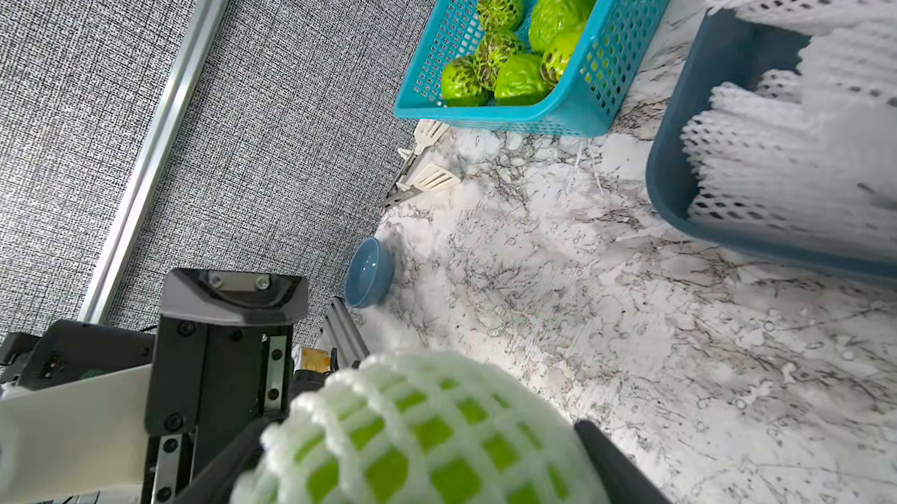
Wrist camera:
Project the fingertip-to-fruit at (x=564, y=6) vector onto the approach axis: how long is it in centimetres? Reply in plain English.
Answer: It's 39 centimetres.
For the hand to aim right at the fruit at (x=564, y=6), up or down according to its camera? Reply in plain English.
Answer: The answer is up.
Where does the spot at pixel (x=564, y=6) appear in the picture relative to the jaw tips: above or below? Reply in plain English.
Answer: In the picture, the spot at pixel (x=564, y=6) is above the jaw tips.
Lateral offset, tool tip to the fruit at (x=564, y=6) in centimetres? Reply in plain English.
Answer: Should be 14 centimetres to the right.
